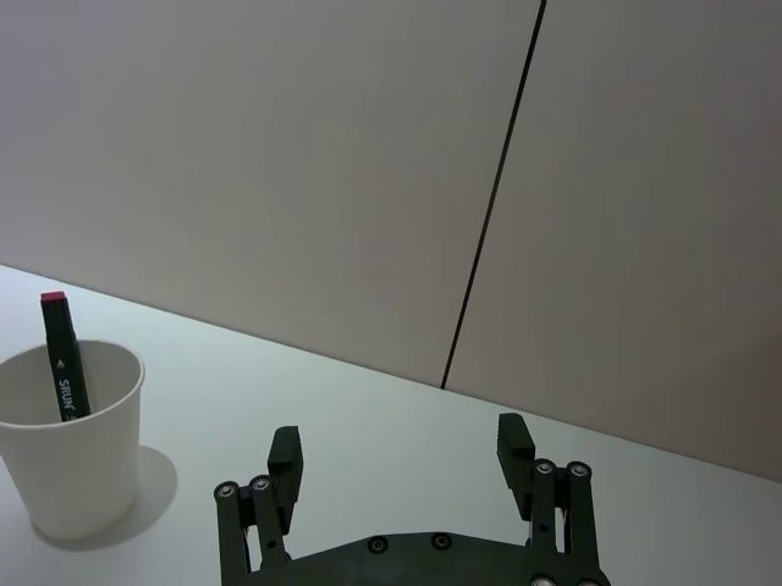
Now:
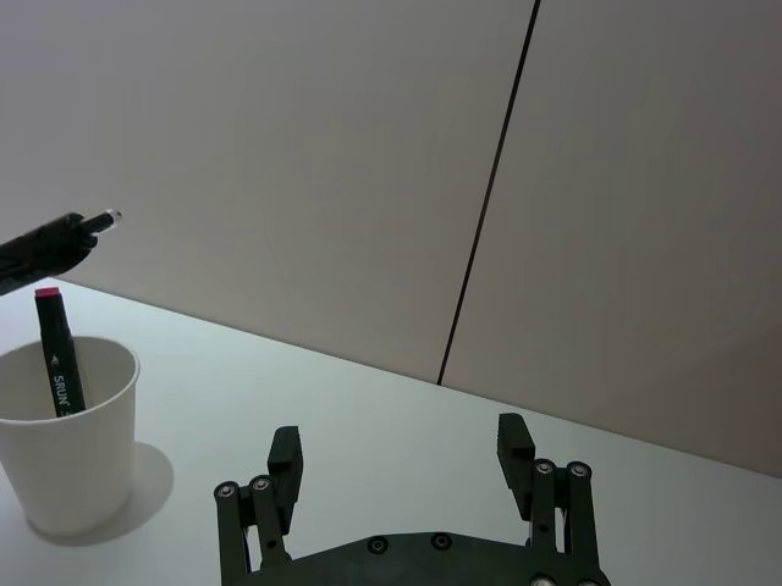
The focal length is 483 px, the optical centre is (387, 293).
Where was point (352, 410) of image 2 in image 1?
[355, 414]
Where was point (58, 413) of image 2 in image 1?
[63, 417]
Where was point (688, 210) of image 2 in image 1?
[691, 215]
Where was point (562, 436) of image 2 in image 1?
[565, 438]
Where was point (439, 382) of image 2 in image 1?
[442, 386]
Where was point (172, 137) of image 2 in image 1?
[176, 140]
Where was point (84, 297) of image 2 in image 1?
[85, 299]
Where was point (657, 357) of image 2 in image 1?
[660, 361]
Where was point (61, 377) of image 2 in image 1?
[66, 381]
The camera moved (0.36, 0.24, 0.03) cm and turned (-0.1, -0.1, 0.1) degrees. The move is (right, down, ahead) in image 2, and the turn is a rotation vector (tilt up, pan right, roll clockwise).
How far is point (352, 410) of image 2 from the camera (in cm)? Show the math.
Match in image 1: (355, 414)
Lens distortion: small
With the camera's turn undone = (355, 414) rotated by (0.1, 0.1, -0.1) degrees = (356, 413)
Disparity in x = 356 - 352 = 4 px, too small to triangulate
Estimated depth: about 47.8 cm
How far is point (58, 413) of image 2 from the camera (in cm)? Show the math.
Match in image 1: (63, 417)
Lens distortion: small
With the camera's turn undone = (63, 417) rotated by (0.1, 0.1, -0.1) degrees = (65, 417)
Disparity in x = 65 - 58 = 7 px, too small to triangulate
Estimated depth: about 31.7 cm
